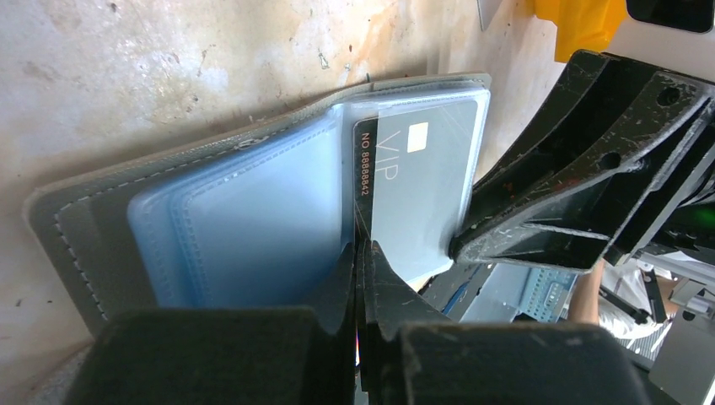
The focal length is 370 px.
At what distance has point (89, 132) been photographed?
6.9 centimetres

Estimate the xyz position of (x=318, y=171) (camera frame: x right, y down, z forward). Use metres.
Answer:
(-0.014, -0.009, 0.111)

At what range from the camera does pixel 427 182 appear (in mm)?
152

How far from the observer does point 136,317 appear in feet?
0.110

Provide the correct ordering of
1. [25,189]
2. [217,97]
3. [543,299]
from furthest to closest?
[543,299] → [217,97] → [25,189]

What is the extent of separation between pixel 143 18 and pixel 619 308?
1.553 meters

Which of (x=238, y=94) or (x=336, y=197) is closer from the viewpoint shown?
(x=238, y=94)

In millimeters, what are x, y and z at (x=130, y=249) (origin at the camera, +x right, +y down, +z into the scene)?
(-53, 11, 82)

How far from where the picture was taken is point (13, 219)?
2.54 inches

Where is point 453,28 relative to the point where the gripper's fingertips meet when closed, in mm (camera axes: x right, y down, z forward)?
(41, -100, 18)

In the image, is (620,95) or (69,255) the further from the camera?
(620,95)

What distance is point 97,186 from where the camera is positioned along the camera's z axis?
7.3cm

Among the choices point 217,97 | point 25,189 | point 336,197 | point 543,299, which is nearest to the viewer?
point 25,189

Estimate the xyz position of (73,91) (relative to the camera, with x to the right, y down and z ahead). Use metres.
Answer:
(-0.052, -0.020, 0.065)

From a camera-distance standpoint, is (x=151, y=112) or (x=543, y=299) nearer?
(x=151, y=112)

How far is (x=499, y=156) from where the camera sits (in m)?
0.304

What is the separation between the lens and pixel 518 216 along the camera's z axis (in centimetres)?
17.2

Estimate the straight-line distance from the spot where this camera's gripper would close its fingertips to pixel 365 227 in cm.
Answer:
1.2

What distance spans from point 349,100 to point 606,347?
3.96 inches

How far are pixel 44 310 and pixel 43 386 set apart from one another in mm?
19

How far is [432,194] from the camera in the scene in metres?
0.158

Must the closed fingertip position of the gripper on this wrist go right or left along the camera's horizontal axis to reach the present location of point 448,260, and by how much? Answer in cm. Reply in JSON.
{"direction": "right", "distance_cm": 4.4}

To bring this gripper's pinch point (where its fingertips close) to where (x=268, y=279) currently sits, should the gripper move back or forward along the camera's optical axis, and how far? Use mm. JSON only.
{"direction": "back", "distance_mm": 42}

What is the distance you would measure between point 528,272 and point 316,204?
0.770 meters

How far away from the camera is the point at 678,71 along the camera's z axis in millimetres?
162

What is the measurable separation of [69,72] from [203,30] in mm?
27
